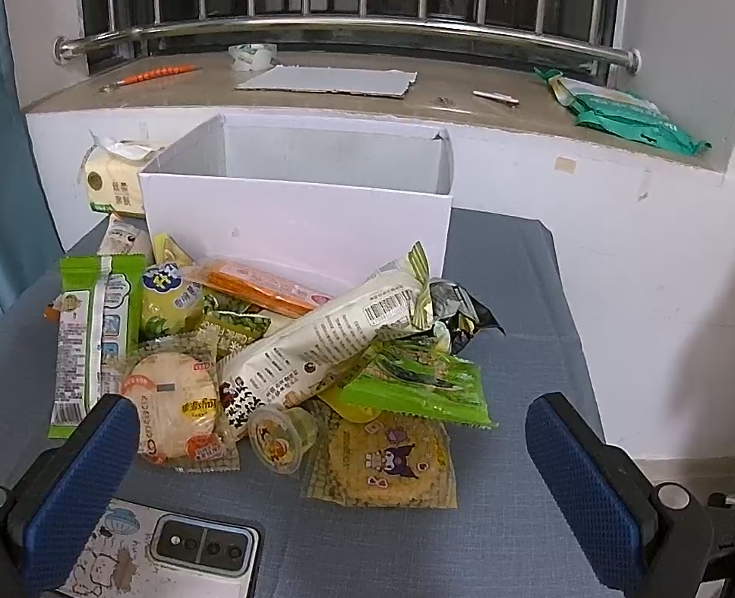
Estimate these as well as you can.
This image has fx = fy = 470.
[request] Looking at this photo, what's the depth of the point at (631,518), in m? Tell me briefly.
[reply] 0.066 m, roughly.
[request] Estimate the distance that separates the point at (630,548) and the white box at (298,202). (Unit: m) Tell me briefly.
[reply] About 0.359 m.
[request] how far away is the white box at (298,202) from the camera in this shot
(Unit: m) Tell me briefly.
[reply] It's roughly 0.383 m from the lens.
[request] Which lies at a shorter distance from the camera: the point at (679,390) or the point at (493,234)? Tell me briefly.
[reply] The point at (493,234) is in front.
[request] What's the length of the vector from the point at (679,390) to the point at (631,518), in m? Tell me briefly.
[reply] Around 0.934 m, point to point.
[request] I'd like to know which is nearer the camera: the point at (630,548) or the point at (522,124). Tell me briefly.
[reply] The point at (630,548), it seems.
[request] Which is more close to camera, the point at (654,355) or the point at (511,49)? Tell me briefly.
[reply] I'd say the point at (654,355).
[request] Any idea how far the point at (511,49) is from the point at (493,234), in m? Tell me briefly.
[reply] Best guess: 0.678 m.
